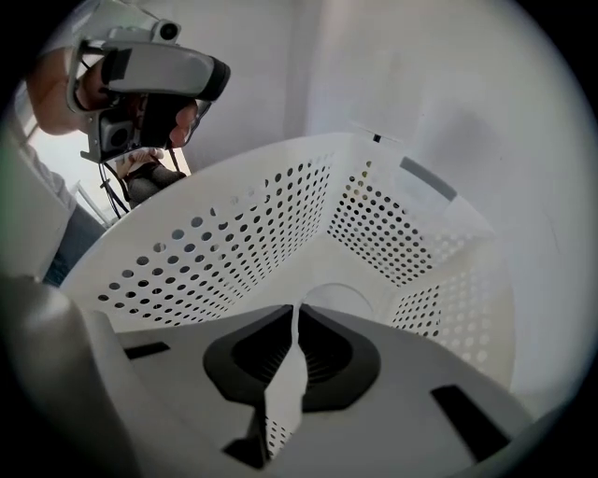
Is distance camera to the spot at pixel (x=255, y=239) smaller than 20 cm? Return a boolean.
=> true
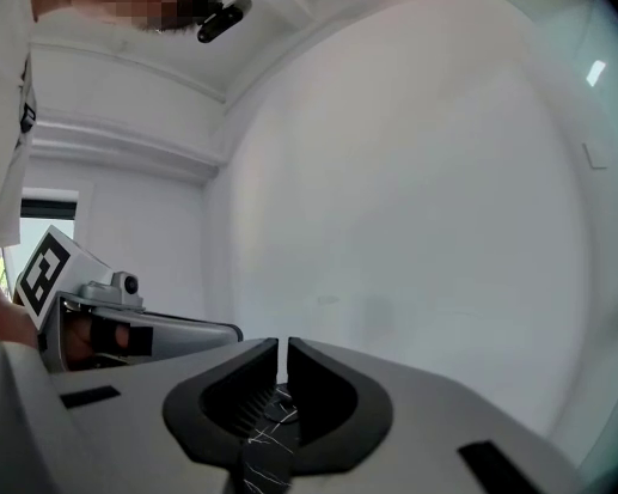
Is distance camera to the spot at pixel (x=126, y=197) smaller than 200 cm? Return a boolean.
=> true
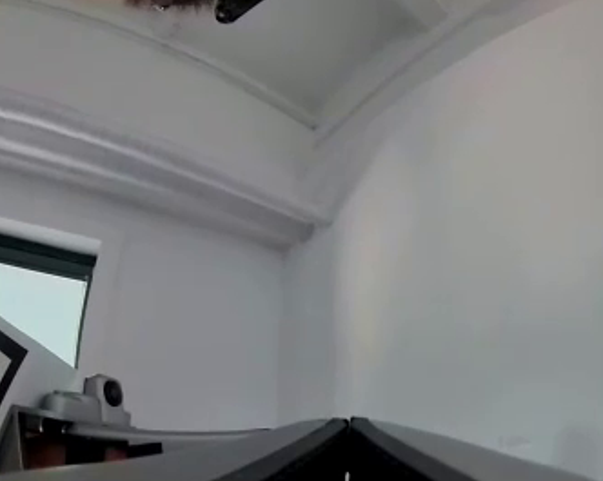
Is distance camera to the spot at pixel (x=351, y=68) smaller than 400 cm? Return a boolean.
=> true
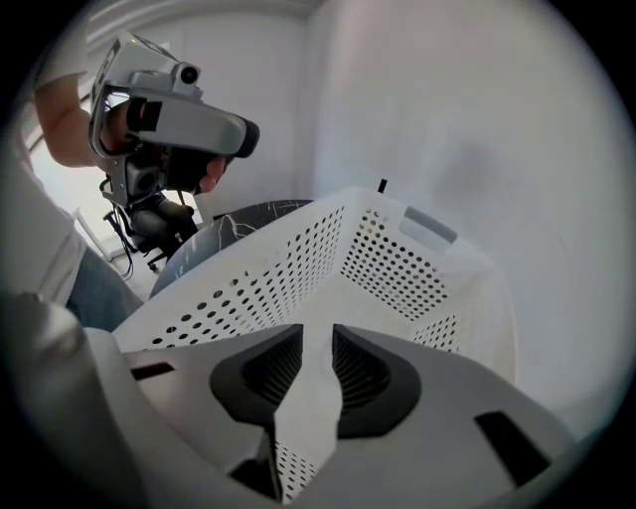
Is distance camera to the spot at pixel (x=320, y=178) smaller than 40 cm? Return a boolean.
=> false
